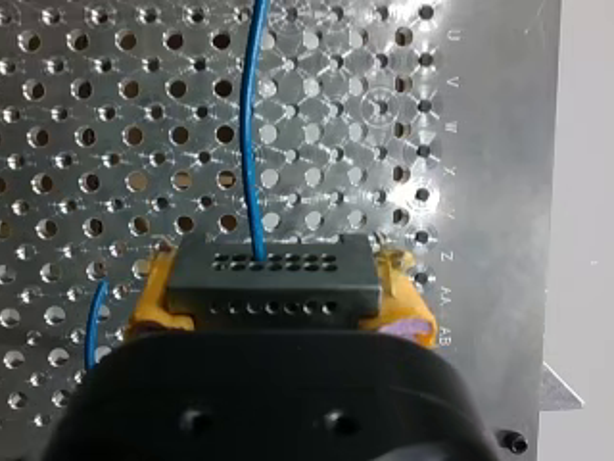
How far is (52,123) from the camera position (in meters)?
0.261

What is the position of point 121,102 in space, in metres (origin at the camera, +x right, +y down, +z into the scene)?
(-0.085, -0.059, 0.264)

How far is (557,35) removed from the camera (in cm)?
28.6

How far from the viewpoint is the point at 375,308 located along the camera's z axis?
0.388ft

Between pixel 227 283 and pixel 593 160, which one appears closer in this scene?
pixel 227 283

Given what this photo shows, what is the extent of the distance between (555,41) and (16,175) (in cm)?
26.1

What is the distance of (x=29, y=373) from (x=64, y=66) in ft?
0.484

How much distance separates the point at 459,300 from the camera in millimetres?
297

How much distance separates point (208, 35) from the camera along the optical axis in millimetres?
263

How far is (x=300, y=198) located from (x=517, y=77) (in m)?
0.118

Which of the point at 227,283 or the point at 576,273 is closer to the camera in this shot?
the point at 227,283

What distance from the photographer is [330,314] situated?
119mm

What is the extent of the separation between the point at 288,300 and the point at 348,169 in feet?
0.561

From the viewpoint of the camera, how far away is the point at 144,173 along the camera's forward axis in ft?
0.886

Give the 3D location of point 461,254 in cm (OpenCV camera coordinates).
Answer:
(7.7, 1.2, 29.4)

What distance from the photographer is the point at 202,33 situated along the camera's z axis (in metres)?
0.263

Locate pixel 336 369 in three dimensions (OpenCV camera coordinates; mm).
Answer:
(4, 20, 82)

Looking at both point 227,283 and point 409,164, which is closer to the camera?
point 227,283

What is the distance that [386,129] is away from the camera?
0.279 meters

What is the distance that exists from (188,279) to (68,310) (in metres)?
0.185

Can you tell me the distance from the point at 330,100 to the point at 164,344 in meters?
0.206
